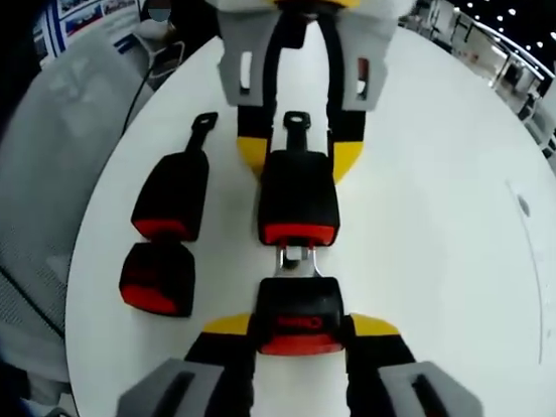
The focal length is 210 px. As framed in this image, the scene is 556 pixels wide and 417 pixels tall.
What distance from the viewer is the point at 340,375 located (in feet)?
0.330

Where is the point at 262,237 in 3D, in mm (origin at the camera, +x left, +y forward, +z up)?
(10, 134, -18)

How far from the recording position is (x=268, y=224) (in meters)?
0.125

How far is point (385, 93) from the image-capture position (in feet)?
0.861

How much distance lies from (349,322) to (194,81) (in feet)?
1.231

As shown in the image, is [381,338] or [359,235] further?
[359,235]

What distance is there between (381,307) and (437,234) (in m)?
0.087

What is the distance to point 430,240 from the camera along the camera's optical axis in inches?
5.72

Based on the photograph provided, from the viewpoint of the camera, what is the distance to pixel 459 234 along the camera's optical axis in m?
0.146

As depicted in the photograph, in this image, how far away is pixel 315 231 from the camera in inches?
4.96

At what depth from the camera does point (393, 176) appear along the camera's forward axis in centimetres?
17.8

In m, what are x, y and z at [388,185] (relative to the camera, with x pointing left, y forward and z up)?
(-0.098, 0.173, 0.022)

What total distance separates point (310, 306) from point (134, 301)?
11.0 cm

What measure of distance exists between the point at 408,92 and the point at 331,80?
278 mm

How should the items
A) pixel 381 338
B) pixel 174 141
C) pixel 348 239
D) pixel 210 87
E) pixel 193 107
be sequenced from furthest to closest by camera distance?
1. pixel 210 87
2. pixel 193 107
3. pixel 174 141
4. pixel 348 239
5. pixel 381 338

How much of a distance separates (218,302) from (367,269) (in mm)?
105

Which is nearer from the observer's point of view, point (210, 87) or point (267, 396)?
point (267, 396)

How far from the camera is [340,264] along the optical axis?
0.457 feet

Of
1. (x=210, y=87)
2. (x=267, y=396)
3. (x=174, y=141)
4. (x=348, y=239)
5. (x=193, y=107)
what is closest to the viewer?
(x=267, y=396)

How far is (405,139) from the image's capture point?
0.680 feet

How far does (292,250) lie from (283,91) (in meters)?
0.216

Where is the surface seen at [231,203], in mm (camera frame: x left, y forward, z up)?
(37, 166, 4)
